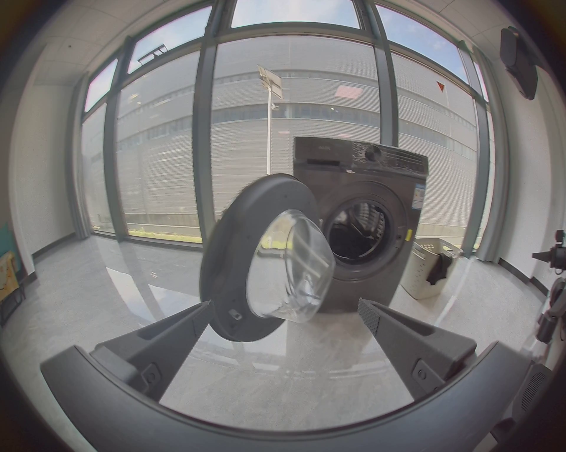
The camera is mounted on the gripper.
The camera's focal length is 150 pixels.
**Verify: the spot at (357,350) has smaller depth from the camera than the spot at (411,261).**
Yes.

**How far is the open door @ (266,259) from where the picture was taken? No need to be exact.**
0.31m.

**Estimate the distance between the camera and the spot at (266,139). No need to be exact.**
1.13m.

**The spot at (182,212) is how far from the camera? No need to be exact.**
1.38m.

